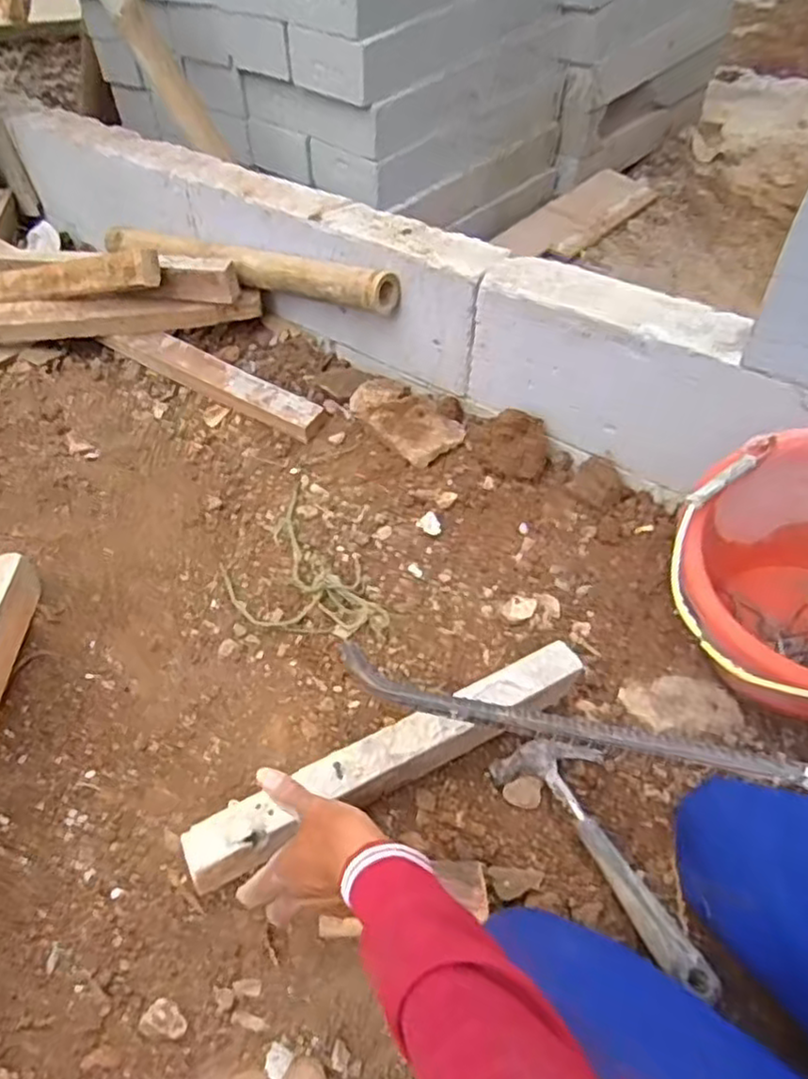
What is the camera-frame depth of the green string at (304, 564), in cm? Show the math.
Opposite edges: (285, 507), (383, 632)
Actual span across the view ~ 20.4 cm
Apparent span = sqrt((383 - 285)**2 + (632 - 507)**2) = 159 px
Focal length ~ 690 px
Distance from the camera = focal length * actual span / apparent span = 690 * 20.4 / 159 = 88.5 cm
